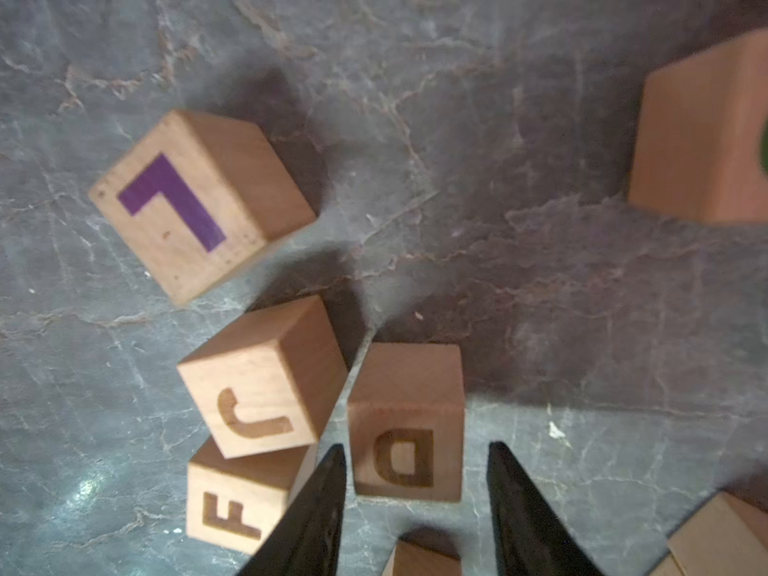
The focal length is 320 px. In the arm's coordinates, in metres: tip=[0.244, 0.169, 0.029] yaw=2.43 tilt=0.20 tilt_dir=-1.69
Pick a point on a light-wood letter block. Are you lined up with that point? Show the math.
Light-wood letter block: at (200, 198)
Spot straight below the gripper: (416, 466)
Offset right in the picture ≈ -0.045 m
Offset up in the picture ≈ 0.072 m
Picture right, in the arm's axes = (cos(yaw), sin(yaw)) = (cos(2.43), sin(2.43)) = (-0.757, 0.653)
Picture up, in the arm's axes = (-sin(yaw), cos(yaw)) = (-0.653, -0.757)
Move = offset right × picture right + offset up × picture up = -0.045 × (-0.757, 0.653) + 0.072 × (-0.653, -0.757) = (-0.013, -0.084) m
New position = tip + move = (0.244, 0.169) + (-0.013, -0.084) = (0.231, 0.085) m
Length of the move = √((-0.013)² + (-0.084)²) = 0.085 m
Lined up (within 0.02 m)? 0.085 ≥ 0.02, so no
